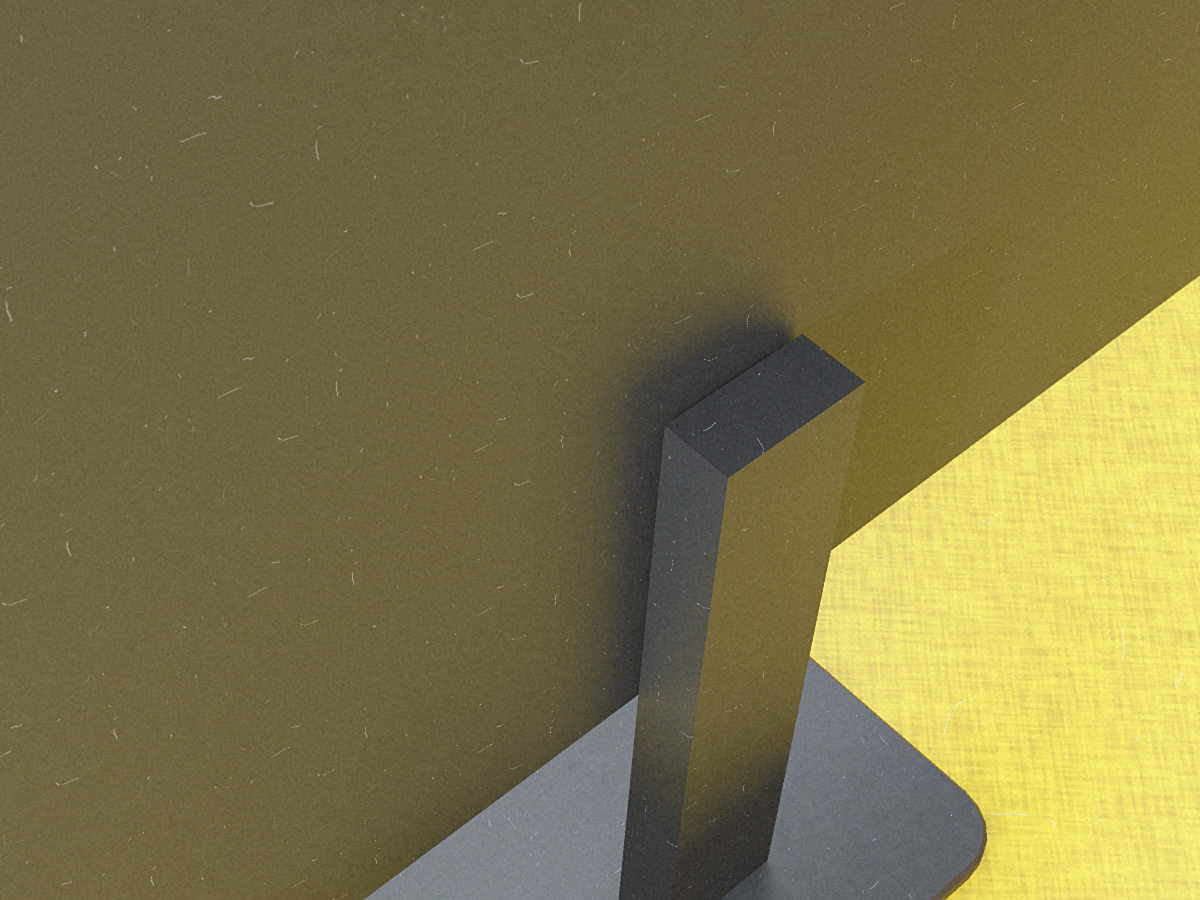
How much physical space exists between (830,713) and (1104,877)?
124 millimetres

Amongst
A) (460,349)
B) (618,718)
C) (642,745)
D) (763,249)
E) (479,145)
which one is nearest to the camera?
(479,145)

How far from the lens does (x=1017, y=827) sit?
809 millimetres

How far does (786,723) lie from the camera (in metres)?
0.705

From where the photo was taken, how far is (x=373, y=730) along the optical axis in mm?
556

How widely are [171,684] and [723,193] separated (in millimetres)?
182

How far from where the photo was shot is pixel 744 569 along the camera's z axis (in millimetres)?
599

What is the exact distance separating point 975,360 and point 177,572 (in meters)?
0.339

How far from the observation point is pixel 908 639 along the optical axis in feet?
2.843

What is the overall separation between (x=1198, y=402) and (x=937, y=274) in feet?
1.229

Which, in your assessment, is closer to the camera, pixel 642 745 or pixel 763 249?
pixel 763 249

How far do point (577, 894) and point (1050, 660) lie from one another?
0.233 metres

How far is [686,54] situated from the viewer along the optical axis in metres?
0.467

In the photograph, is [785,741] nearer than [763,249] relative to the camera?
No

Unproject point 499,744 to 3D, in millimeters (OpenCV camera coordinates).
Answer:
(-30, 89, 618)

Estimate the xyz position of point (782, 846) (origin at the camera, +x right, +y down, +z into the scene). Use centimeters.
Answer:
(7.0, 15.3, 78.7)

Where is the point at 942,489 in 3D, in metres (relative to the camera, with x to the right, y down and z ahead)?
(0.155, 0.018, 0.922)

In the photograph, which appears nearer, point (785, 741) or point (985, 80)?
point (985, 80)

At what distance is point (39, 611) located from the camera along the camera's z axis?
0.424m

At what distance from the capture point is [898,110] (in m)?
0.554

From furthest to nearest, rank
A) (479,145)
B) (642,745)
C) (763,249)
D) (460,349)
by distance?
(642,745) → (763,249) → (460,349) → (479,145)

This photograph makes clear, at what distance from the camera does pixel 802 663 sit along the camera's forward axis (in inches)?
26.78

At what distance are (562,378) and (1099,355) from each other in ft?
1.738
